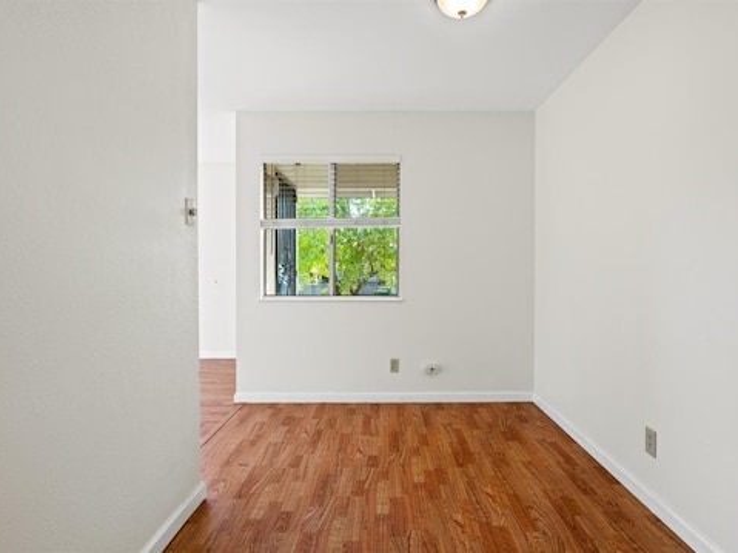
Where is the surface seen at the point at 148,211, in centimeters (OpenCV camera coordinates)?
(-89, -26, 169)

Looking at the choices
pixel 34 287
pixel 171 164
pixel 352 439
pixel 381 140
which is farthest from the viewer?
pixel 381 140

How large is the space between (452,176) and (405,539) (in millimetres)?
2852

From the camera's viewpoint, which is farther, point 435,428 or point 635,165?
point 435,428

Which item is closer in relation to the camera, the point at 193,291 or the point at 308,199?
the point at 193,291

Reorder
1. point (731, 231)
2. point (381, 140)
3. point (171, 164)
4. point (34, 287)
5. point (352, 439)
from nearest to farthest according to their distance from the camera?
point (34, 287)
point (731, 231)
point (171, 164)
point (352, 439)
point (381, 140)

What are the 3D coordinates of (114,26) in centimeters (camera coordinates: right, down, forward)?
(-89, -88, 148)

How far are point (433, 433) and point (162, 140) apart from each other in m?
2.48

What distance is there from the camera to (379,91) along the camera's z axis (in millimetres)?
3253

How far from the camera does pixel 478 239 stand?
12.0 ft

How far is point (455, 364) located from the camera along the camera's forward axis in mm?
3650

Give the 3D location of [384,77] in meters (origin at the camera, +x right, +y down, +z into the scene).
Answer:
(0.12, -1.48, 3.01)

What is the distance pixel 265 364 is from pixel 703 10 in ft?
12.0

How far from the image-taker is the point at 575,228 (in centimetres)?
285

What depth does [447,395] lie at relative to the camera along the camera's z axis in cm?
365

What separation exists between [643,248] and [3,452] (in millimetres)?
2612

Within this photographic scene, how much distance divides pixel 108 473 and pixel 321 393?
2344mm

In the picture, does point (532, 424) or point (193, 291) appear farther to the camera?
point (532, 424)

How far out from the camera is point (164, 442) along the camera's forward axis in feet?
5.85

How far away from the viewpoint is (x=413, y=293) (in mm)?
3676

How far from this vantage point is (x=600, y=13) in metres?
2.19

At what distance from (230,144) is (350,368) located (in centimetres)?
298

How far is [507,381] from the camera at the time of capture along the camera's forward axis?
12.0 ft
